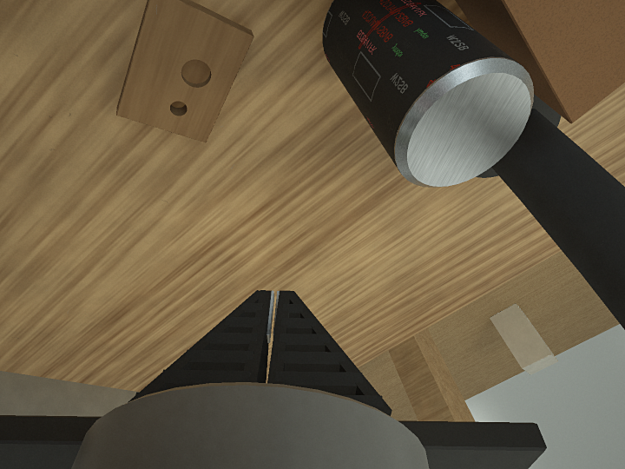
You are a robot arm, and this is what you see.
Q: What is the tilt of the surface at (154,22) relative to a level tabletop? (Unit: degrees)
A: 0 deg
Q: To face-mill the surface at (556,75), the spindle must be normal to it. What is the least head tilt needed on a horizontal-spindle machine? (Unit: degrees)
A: 90 deg
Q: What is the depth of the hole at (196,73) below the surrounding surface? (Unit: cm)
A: 0.5 centimetres
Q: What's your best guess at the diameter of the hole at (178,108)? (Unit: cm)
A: 1.0 centimetres
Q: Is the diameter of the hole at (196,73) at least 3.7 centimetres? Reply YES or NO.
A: NO
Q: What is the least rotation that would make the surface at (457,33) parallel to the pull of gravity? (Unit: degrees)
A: 0 deg
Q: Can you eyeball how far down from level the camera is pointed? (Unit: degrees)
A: 40 deg
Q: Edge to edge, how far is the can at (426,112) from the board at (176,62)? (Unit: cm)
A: 4.3 centimetres
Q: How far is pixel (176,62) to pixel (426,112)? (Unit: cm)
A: 15.0 centimetres
